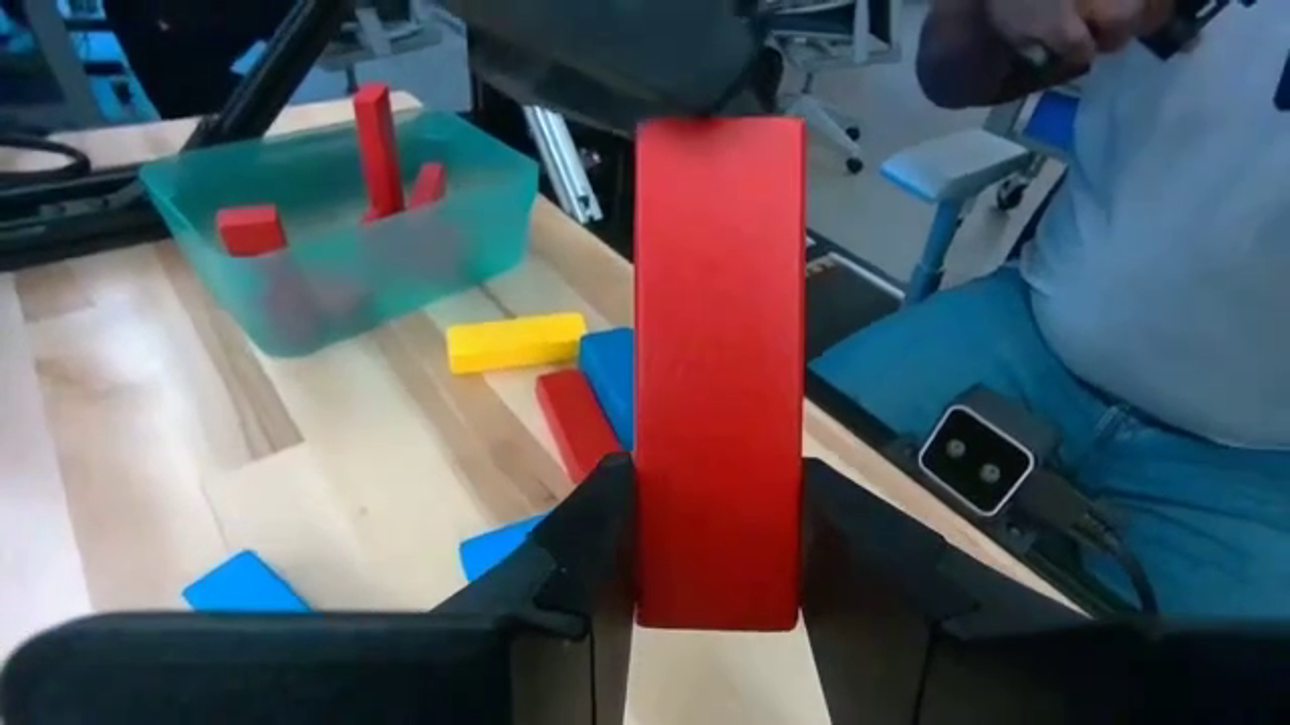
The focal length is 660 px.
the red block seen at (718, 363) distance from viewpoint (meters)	0.095
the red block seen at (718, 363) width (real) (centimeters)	2.4
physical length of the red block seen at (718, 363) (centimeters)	7.4
